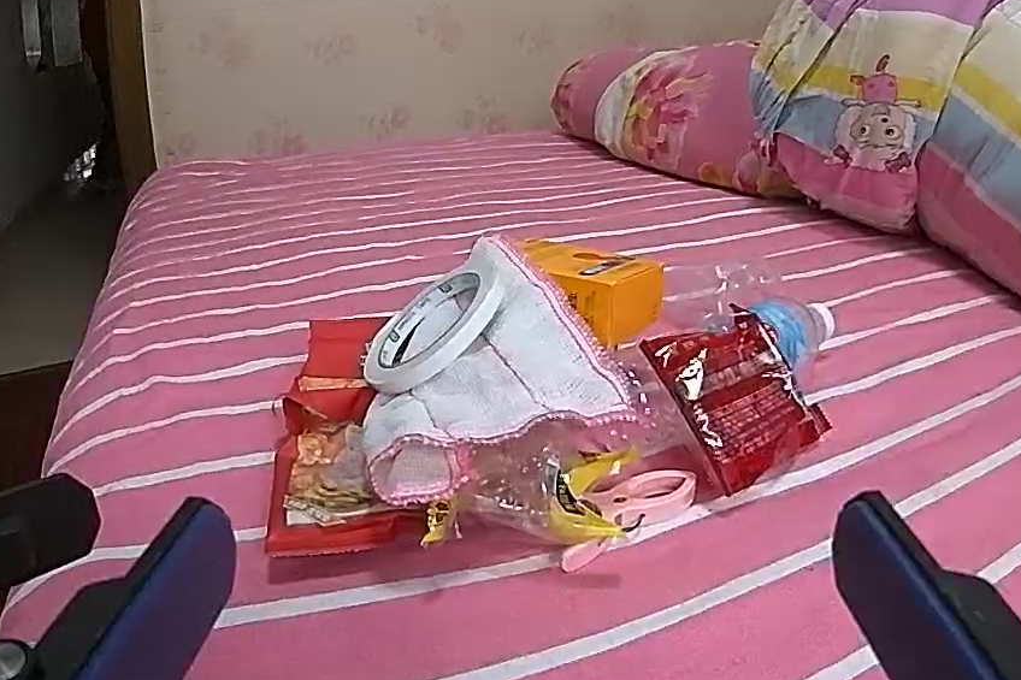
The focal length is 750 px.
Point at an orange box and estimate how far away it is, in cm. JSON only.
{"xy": [613, 290], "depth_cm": 44.9}
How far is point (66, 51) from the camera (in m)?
3.42
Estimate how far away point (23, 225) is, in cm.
288.9
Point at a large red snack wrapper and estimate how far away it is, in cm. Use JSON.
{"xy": [733, 388], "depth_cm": 41.8}
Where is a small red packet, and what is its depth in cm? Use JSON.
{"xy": [325, 507], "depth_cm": 34.6}
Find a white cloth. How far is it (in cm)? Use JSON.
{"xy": [539, 366], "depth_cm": 39.1}
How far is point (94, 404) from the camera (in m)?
0.49
